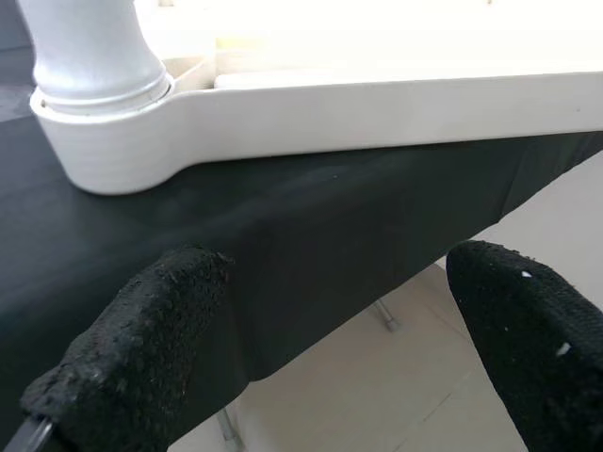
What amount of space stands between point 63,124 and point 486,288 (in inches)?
5.61

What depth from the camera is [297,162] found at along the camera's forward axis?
0.186 meters

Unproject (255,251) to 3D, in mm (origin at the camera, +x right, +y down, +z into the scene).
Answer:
(-21, 12, 167)

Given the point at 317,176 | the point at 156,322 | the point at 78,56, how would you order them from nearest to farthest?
the point at 156,322 → the point at 78,56 → the point at 317,176

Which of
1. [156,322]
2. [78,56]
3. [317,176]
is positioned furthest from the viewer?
[317,176]

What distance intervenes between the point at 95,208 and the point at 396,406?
0.808 metres

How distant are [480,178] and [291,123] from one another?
0.139m

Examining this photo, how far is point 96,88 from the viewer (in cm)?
13.2

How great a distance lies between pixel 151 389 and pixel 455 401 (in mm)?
903

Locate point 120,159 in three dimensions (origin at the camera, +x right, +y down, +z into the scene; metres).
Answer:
(-0.071, -0.025, 0.146)

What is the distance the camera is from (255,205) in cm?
16.3

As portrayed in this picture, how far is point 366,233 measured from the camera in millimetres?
206

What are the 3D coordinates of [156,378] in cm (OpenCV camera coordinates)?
(-2.5, 2.6, 6.4)

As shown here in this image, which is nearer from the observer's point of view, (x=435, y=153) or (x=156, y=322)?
(x=156, y=322)

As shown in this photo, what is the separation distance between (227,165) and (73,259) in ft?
0.250

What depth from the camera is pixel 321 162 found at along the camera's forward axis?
18.8 centimetres

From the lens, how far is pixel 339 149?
0.195m

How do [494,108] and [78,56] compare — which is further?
[494,108]

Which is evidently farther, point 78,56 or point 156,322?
point 78,56

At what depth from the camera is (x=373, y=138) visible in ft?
0.642

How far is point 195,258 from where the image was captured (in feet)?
0.283

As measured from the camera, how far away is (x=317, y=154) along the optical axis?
19.4 centimetres

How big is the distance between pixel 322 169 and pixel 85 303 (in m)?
0.112
